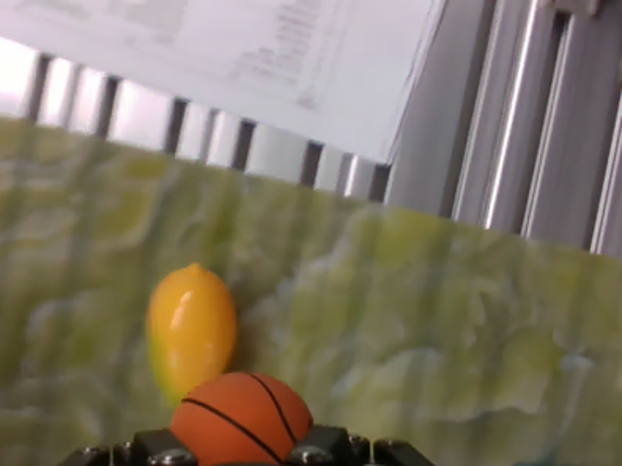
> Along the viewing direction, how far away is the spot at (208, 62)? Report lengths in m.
0.398 metres
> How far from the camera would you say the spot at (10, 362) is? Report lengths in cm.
38.3 centimetres
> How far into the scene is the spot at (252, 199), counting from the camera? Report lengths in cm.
39.6 centimetres
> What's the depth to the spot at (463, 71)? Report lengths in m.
0.409 metres
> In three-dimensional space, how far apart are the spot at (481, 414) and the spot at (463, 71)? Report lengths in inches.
7.5 inches
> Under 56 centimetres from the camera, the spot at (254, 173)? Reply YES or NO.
YES
